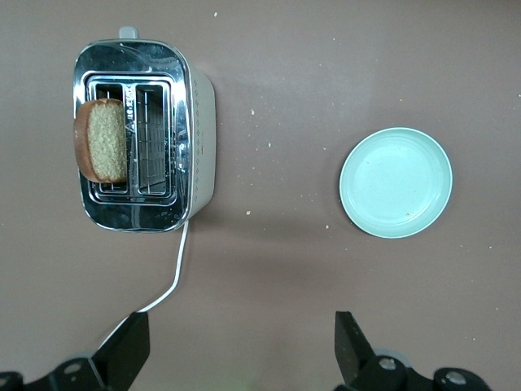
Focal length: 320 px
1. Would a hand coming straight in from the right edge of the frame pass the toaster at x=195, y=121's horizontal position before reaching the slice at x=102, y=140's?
yes
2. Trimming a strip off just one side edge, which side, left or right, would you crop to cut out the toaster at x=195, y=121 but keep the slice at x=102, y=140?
right
